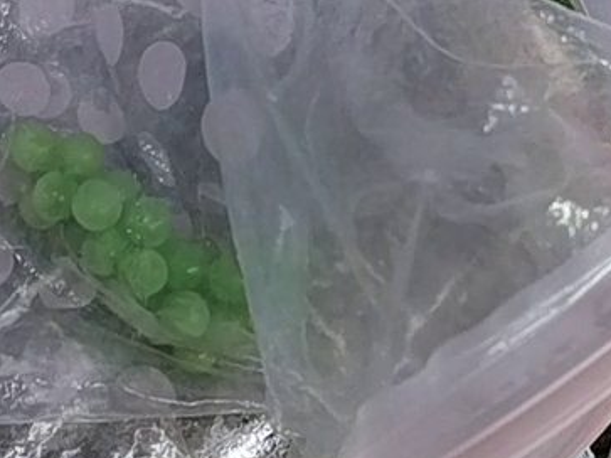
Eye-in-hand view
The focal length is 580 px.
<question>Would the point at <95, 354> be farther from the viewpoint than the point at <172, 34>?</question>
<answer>No.</answer>
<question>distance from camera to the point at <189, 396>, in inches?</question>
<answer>9.8 inches.</answer>
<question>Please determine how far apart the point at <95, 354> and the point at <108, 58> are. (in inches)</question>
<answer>5.5 inches.</answer>
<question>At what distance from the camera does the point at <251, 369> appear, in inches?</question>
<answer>10.8 inches.</answer>
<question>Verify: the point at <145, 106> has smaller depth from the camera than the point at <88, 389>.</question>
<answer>No.</answer>
